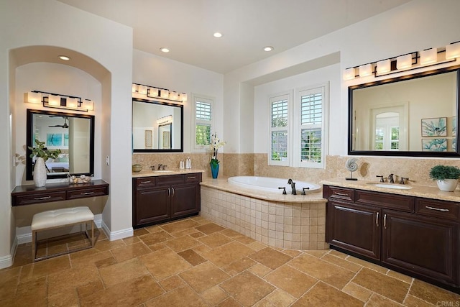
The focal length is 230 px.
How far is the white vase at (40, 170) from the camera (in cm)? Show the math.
Edges: (39, 157), (40, 187)
Physical span ≈ 39.5 cm
Span in the image = √((40 − 39)² + (187 − 157)²) = 30 px
Depth = focal length × physical span / span in the image = 230 × 39.5 / 30 = 302.8 cm
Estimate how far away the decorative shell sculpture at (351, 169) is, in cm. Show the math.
Edges: (352, 158), (352, 180)
Physical span ≈ 31.3 cm
Span in the image = 180 − 158 = 22 px
Depth = focal length × physical span / span in the image = 230 × 31.3 / 22 = 327.2 cm
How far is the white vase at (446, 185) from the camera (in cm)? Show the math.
Edges: (436, 183), (458, 183)
Physical span ≈ 22.4 cm
Span in the image = 458 − 436 = 22 px
Depth = focal length × physical span / span in the image = 230 × 22.4 / 22 = 234.2 cm
